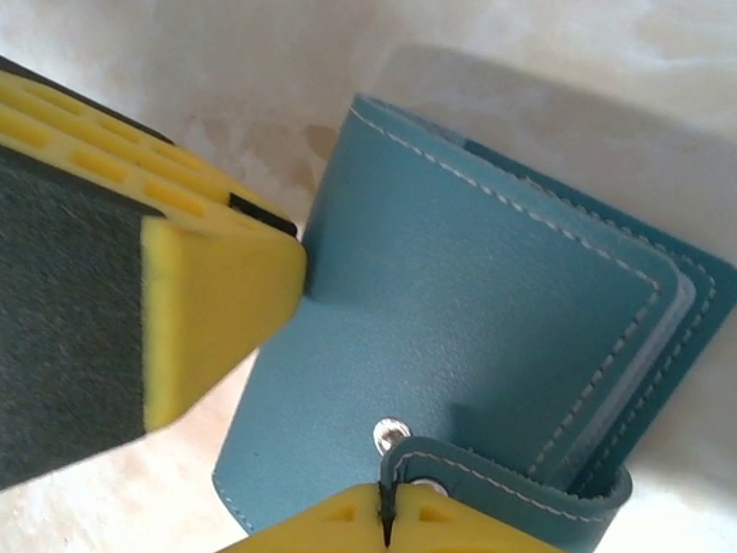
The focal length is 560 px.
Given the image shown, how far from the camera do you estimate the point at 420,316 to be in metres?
0.090

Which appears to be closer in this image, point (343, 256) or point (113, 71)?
point (343, 256)

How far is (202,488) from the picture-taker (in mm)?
176

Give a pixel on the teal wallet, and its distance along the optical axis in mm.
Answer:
(471, 314), 85 mm

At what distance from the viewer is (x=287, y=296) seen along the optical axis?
0.350 ft

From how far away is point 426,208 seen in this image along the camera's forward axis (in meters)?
0.088

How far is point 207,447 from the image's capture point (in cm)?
17.3

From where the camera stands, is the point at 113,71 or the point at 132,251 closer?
the point at 132,251

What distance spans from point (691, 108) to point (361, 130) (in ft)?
0.188

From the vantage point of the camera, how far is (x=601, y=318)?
7.7 cm

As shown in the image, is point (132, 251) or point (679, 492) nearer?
point (132, 251)

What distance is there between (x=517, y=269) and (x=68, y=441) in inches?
2.81

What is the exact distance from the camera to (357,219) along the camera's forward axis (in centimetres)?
9.6

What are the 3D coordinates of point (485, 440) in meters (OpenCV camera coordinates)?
(0.019, 0.026, 0.086)

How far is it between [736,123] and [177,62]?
140mm

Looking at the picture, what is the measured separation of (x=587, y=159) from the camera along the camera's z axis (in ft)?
0.347

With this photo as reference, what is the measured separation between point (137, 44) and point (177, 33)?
1.8 centimetres

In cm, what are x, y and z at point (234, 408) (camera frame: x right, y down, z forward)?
(-4.0, 3.9, 16.4)
